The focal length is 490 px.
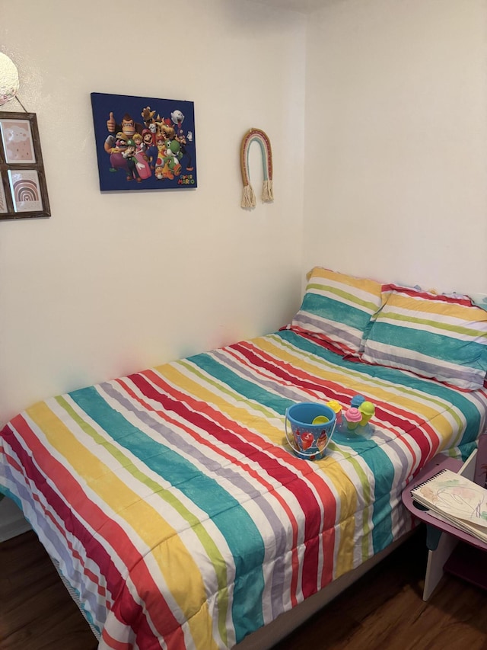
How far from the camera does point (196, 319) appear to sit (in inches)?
107

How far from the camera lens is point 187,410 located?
209cm

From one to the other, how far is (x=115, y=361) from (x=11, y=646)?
3.94 feet

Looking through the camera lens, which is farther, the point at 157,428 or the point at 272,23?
the point at 272,23

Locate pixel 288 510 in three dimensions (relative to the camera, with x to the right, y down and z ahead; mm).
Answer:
(137, 562, 1489)

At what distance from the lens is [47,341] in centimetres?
221

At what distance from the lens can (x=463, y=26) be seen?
84.7 inches

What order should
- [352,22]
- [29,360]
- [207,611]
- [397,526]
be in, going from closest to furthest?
1. [207,611]
2. [397,526]
3. [29,360]
4. [352,22]

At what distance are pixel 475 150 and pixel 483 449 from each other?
1326 millimetres

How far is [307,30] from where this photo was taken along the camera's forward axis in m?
2.80

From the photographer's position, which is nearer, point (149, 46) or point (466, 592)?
point (466, 592)

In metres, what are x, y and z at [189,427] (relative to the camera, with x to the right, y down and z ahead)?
(-0.21, 0.41, 1.94)

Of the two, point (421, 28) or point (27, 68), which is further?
point (421, 28)

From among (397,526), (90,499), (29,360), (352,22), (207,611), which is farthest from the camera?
(352,22)

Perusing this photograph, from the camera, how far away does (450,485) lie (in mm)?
1753

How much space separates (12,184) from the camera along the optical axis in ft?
6.50

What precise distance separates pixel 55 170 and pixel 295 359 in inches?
57.0

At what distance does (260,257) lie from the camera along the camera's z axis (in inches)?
115

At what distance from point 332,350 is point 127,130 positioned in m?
1.50

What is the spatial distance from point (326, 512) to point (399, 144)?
6.10 ft

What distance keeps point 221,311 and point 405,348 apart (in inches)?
40.8

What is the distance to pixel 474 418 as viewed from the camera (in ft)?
6.76

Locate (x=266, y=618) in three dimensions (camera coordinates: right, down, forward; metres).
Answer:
(0.07, 0.87, 1.45)
